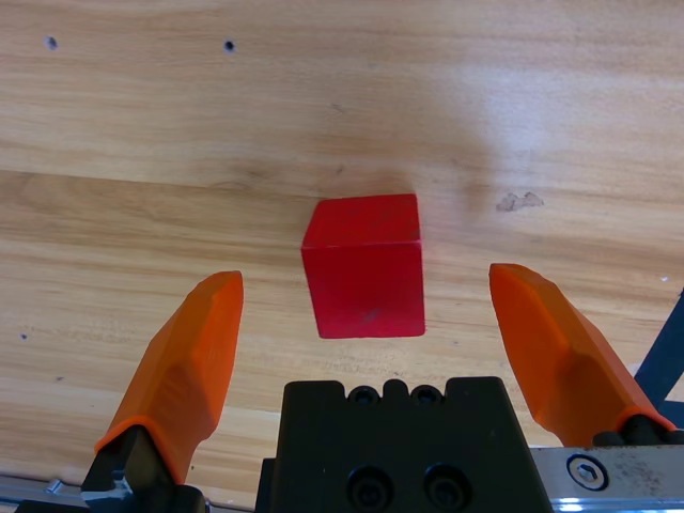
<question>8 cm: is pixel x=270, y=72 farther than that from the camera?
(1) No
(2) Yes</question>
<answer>2</answer>
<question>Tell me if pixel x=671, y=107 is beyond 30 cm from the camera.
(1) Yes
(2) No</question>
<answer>2</answer>
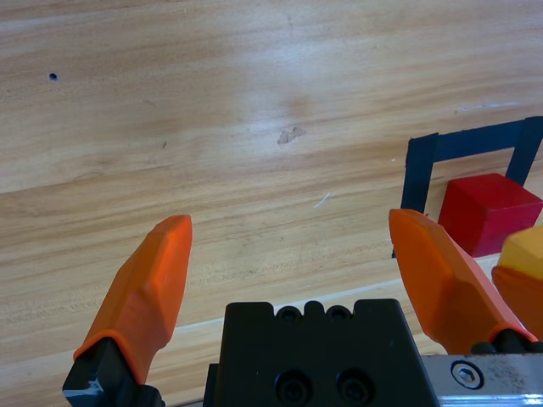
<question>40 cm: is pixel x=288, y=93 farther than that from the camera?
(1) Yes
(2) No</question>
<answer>2</answer>
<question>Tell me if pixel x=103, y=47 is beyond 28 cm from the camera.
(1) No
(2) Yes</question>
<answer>1</answer>
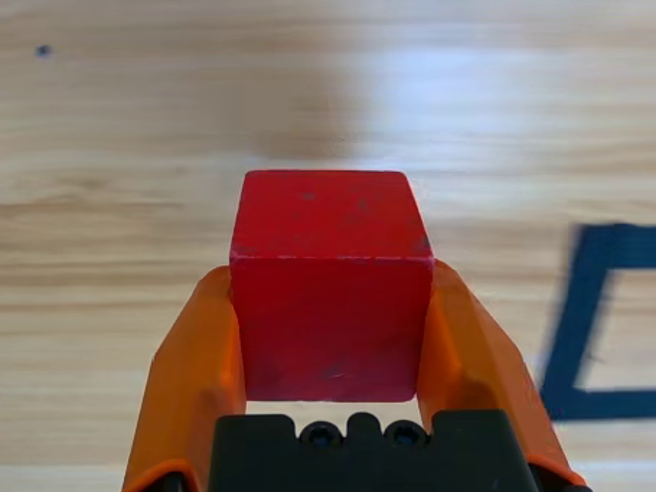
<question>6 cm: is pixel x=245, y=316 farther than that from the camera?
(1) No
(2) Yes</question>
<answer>2</answer>
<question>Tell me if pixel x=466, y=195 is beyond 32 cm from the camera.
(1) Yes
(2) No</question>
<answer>2</answer>
